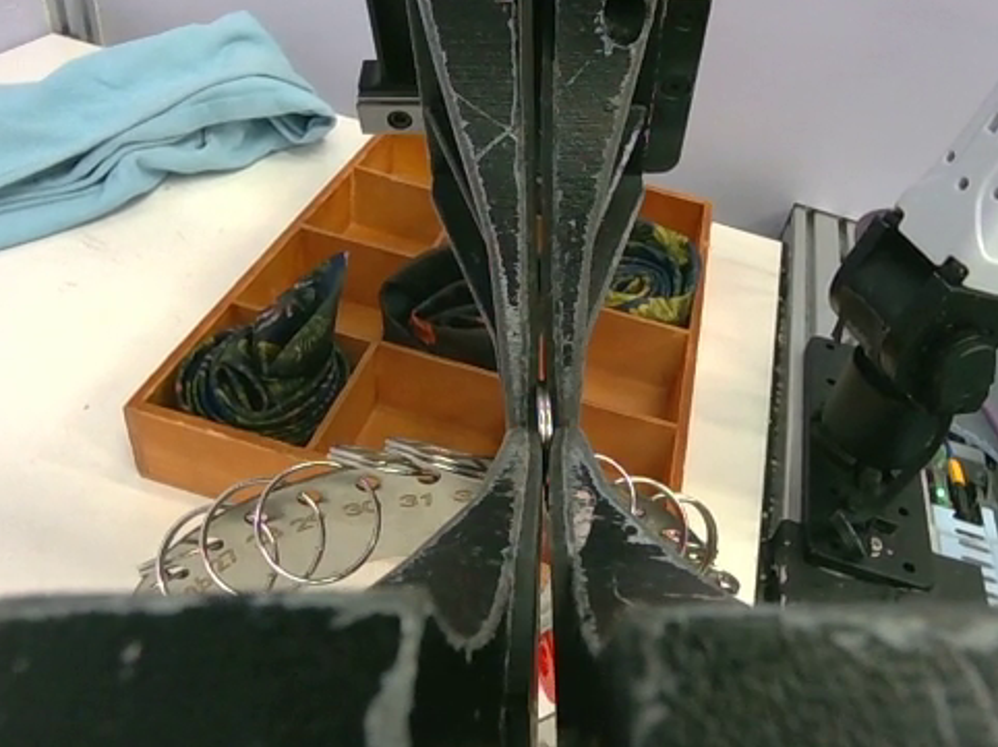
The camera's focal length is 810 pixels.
1. Give me the fingertip distance to the tray at <427, 406>. Measure in centimeters.
30.5 cm.
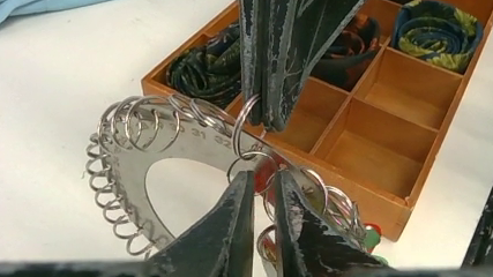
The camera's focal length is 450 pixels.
2. Give me the fingertip distance to the orange compartment tray at <391, 204>. Measure in centimeters.
21.2 cm.
